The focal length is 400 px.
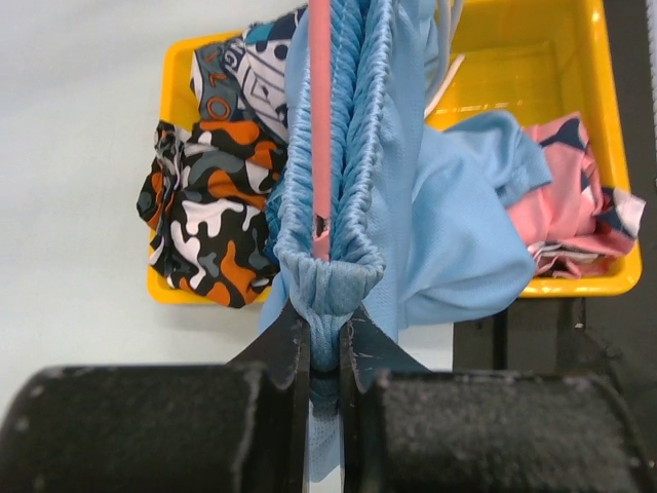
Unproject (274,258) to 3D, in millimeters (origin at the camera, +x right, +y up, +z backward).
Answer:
(-46, -7, -320)

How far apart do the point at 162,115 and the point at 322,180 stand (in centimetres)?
32.6

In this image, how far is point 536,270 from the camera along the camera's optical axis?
25.7 cm

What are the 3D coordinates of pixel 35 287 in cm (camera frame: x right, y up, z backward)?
(-32.8, -4.1, -43.9)

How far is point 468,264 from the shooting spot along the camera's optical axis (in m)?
0.248

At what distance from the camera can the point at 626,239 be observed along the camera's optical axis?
0.255 m

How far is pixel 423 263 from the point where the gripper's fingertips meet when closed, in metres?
0.122

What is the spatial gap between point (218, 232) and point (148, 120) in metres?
0.223

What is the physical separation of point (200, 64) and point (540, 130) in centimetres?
27.7

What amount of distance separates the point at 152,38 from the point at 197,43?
0.136 metres

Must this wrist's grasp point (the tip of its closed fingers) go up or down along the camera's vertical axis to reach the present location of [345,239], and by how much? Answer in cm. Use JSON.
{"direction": "up", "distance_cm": 2.0}

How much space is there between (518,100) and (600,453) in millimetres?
390

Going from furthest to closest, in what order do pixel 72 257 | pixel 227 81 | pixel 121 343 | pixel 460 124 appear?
pixel 72 257, pixel 121 343, pixel 227 81, pixel 460 124

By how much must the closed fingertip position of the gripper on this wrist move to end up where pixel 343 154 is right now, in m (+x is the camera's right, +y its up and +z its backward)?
(0.006, 0.049, 0.019)

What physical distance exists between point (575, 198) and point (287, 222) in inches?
9.32

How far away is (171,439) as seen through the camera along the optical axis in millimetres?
31

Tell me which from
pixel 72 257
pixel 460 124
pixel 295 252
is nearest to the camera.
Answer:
pixel 295 252

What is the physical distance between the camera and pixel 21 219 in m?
0.459

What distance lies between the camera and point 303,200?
0.112m

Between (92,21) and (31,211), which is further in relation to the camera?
(92,21)

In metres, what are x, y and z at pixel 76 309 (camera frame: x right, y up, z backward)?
(-0.272, -0.064, -0.423)

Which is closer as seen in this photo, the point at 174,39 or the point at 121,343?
the point at 121,343

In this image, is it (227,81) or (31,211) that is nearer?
(227,81)

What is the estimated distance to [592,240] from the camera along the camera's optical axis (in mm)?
272

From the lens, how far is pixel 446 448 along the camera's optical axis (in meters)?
0.031

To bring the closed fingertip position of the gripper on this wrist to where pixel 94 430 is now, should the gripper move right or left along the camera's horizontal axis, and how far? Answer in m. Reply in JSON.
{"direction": "left", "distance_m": 0.017}

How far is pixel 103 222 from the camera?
43.5 cm
